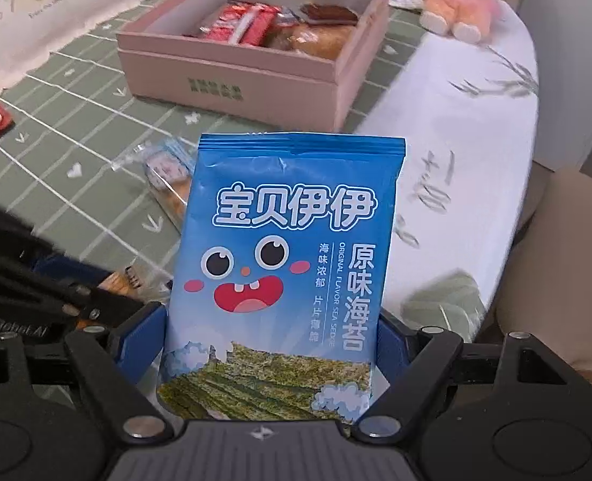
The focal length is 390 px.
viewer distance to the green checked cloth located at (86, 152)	11.7 in
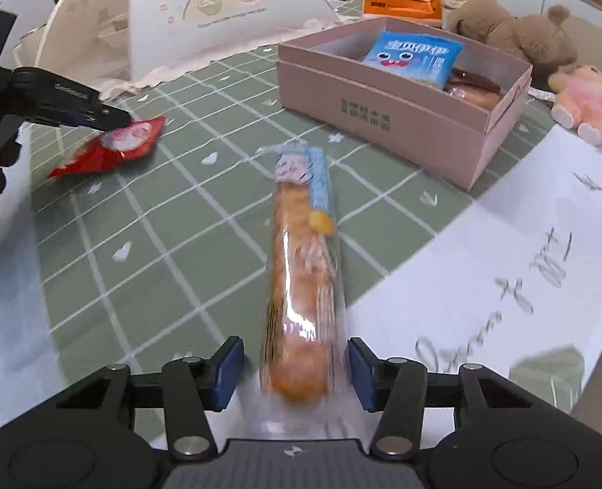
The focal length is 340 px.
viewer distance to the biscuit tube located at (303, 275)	5.6 in
